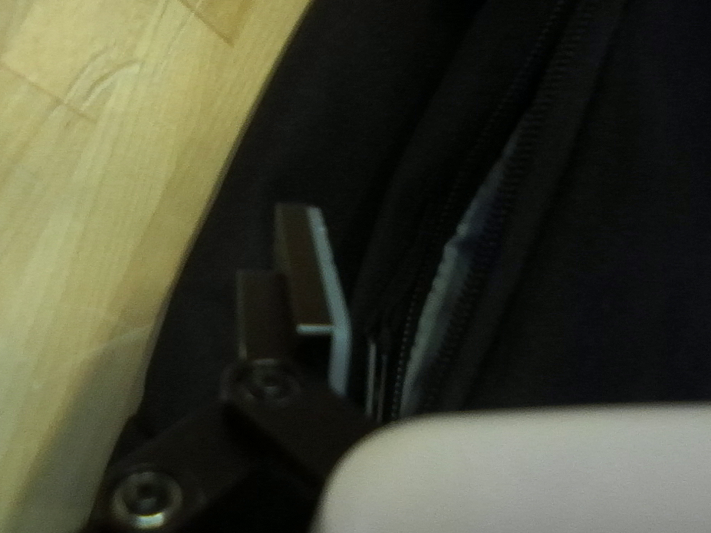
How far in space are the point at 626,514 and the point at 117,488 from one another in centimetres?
5.4

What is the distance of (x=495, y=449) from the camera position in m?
0.08

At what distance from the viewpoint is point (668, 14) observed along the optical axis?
0.23 meters

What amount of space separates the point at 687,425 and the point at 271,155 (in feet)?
0.50

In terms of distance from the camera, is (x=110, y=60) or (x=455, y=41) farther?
(x=455, y=41)

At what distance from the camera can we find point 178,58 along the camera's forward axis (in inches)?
7.61

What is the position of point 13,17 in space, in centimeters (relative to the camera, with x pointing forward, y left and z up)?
(15.6, 7.0, 5.1)

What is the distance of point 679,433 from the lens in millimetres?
85

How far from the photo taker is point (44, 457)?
0.639 ft

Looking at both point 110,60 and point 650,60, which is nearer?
point 110,60

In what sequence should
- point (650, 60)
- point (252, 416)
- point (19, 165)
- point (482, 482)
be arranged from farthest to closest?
1. point (650, 60)
2. point (19, 165)
3. point (252, 416)
4. point (482, 482)

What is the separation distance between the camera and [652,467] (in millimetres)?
81

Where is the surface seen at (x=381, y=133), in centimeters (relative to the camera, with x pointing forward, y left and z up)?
(24.2, -0.7, 4.0)

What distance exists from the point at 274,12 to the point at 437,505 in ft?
0.56

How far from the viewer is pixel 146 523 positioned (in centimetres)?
9.0

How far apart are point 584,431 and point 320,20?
16.7 centimetres

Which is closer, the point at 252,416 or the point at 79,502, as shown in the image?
the point at 252,416

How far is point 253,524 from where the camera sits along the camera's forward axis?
10.5cm

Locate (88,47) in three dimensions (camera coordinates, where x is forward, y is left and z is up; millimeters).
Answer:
(172, 59, 49)

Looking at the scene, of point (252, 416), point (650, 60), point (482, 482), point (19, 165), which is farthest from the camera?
point (650, 60)

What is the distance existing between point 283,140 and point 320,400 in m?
0.13

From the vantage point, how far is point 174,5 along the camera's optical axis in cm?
18.8

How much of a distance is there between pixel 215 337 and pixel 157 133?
0.06 m
